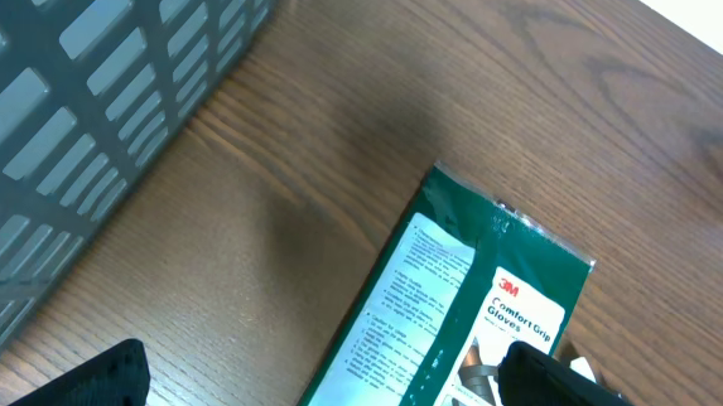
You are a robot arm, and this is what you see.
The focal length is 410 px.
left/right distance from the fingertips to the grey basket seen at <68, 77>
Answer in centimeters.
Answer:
7.4 cm left.
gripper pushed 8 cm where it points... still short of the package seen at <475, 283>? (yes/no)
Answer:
Yes.
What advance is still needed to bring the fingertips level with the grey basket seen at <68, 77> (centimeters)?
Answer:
5.4 cm.
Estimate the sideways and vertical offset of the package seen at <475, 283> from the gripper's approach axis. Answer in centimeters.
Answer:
10.6 cm right, 9.1 cm down.
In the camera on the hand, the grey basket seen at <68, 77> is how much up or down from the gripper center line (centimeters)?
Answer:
5.7 cm up.
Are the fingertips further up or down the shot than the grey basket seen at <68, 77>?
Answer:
Down.
